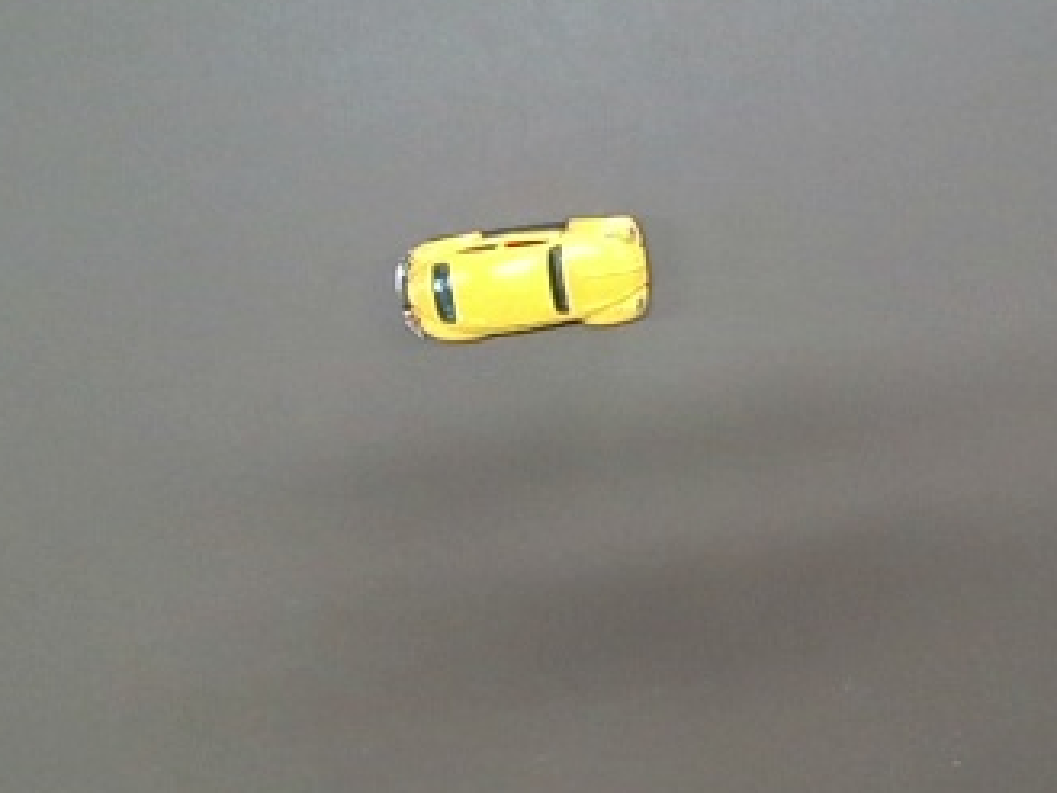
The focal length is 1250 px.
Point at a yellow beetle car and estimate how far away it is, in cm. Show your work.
Location: (477, 284)
Opposite edges: (400, 293), (646, 266)
Size in pixels = sqrt((646 - 400)^2 + (293 - 266)^2) = 247 px
True size ≈ 10.8 cm
Depth = focal length * true size / size in pixels = 1250 * 10.8 / 247 = 54.7 cm
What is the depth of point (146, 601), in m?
0.589
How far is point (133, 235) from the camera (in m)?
0.555
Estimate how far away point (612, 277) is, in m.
0.540
